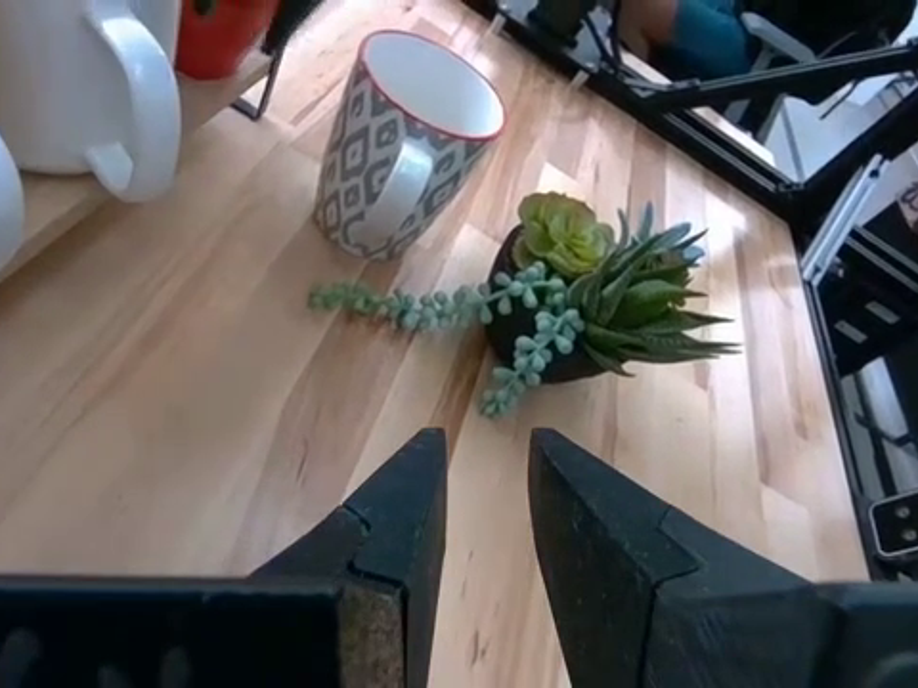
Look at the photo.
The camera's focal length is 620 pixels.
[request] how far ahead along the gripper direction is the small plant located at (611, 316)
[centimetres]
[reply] 20.1 centimetres.
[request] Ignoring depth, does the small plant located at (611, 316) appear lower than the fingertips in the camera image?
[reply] No.
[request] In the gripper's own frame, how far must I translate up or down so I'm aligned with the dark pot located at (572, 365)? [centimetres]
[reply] Down: 6.8 centimetres.
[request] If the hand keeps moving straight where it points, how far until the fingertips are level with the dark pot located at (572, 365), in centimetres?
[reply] 21.8 centimetres.
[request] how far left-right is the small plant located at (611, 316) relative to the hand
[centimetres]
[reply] Right: 7.6 centimetres.
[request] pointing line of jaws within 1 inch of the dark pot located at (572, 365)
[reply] No.
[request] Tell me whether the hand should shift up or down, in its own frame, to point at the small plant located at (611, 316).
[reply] Down.
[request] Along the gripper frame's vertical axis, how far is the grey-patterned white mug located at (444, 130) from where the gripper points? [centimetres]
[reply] Up: 5.3 centimetres.
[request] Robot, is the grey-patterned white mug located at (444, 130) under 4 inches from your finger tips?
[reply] No.
